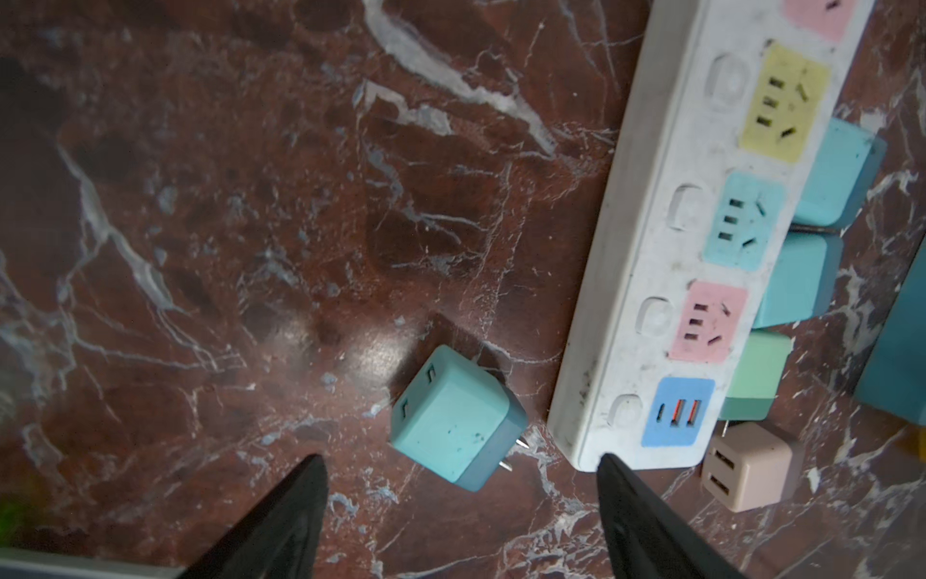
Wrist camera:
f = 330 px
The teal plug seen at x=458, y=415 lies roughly 0.033 meters from the fingertips.
